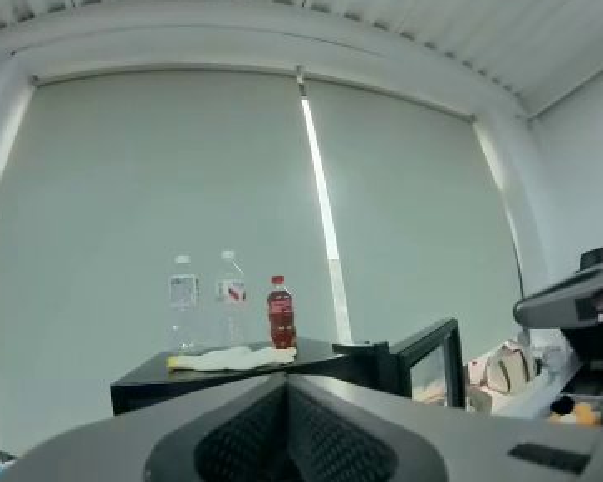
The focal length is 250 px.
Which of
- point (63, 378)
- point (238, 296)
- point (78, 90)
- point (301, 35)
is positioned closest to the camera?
point (238, 296)

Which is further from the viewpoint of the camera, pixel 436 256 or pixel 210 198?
pixel 436 256

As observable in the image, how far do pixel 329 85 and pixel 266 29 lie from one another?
579mm

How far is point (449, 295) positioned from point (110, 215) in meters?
1.963

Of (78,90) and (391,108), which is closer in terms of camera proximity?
(78,90)

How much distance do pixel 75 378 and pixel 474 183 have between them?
113.50 inches

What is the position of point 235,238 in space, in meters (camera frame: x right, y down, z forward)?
(-0.312, -0.013, 1.150)

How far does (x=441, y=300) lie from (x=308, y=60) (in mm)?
1813

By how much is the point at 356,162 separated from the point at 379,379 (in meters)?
1.370

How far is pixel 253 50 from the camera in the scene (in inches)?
55.46

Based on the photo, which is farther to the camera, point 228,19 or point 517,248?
point 517,248

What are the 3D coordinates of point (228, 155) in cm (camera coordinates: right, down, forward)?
(-38.3, -45.7, 125.9)

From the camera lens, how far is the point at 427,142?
5.926 feet

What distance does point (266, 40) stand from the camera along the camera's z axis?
4.567ft

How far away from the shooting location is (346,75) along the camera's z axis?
1.657m

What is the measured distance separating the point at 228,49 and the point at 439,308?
2110 millimetres

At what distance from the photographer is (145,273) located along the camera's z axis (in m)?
0.980

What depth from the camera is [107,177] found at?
102.8 cm

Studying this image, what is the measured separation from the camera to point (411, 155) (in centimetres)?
168.9

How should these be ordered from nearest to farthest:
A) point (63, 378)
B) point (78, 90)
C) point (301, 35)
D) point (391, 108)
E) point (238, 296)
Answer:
point (238, 296) < point (63, 378) < point (78, 90) < point (301, 35) < point (391, 108)

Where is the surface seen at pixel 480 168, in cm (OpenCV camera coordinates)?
(163.1, -65.9, 199.4)

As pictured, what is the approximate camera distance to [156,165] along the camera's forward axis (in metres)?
1.126

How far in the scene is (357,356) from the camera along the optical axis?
0.364 m
